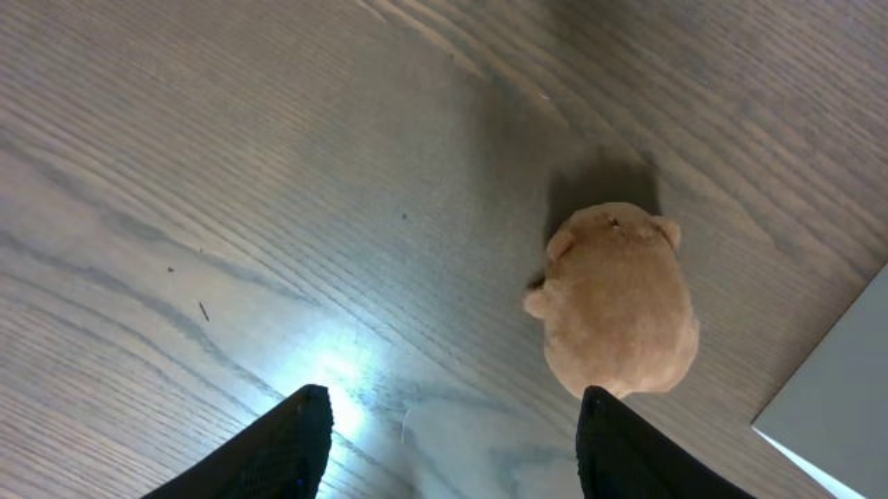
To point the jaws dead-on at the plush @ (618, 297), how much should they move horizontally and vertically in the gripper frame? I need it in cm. To line the gripper up with the plush @ (618, 297) in its own frame, it should move 8.3 cm to the right and 4.4 cm down.
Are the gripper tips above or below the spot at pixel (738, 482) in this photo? The gripper tips appear above the spot at pixel (738, 482) in the photo.
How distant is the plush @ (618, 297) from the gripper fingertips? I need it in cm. My estimate: 14.9 cm.
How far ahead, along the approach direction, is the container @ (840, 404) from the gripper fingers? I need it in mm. About 127 mm, forward only.
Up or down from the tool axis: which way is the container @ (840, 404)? In the gripper's own frame, the vertical direction toward the container @ (840, 404) is down.
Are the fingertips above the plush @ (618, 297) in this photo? No.
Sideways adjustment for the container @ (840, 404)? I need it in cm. For the container @ (840, 404): 23.3 cm to the right.
